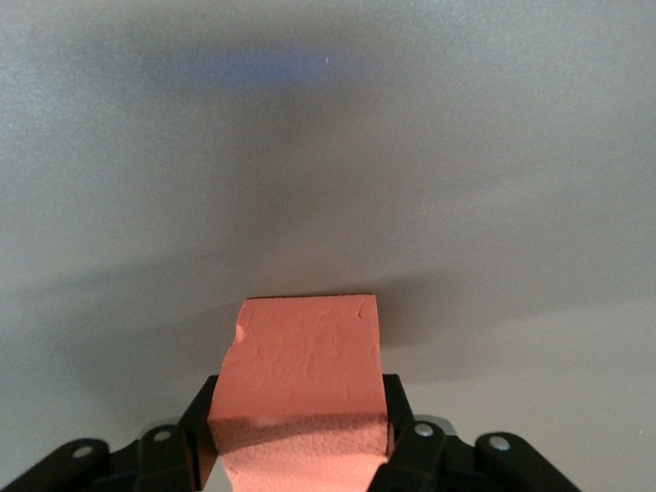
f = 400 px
From where the picture was taken, the surface at <139, 196> is about 6 inches away.
The estimated depth of the orange block seen at <303, 354> from the camera is 6 inches.
The camera is separated from the surface at <468, 125> by 6 inches.
How much farther the surface at <628, 152> is than the surface at <391, 421> from the camera: 1 inch.
Of the surface at <350, 285> and the surface at <212, 472>, the one sitting further away is the surface at <212, 472>.
The surface at <261, 169> appears at a camera distance of 6 inches.
The surface at <628, 152> and the orange block seen at <303, 354> sit about 6 inches from each other.
The segment joining the surface at <350, 285> and the surface at <139, 196> has a length of 4 inches.
